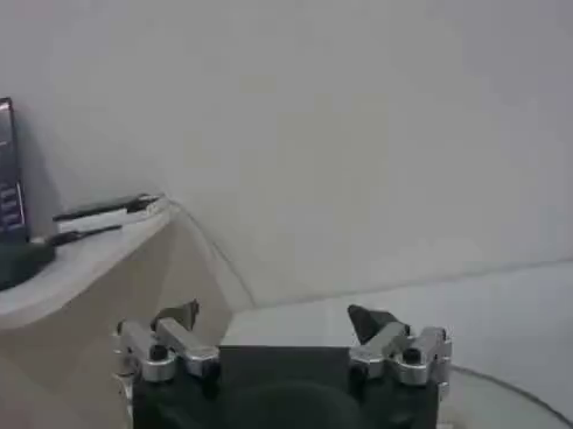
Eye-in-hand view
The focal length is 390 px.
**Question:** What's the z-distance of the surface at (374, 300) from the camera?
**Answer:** 0.616 m

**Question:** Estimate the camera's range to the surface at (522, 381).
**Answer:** 0.405 m

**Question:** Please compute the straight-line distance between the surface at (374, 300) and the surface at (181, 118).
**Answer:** 0.427 m

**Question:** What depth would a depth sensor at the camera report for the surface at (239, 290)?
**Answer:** 0.682 m

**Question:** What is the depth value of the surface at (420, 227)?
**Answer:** 0.616 m

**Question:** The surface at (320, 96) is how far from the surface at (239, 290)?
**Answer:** 0.355 m

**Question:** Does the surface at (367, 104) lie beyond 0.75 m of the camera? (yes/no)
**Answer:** no

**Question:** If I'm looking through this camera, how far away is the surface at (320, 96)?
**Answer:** 0.587 m

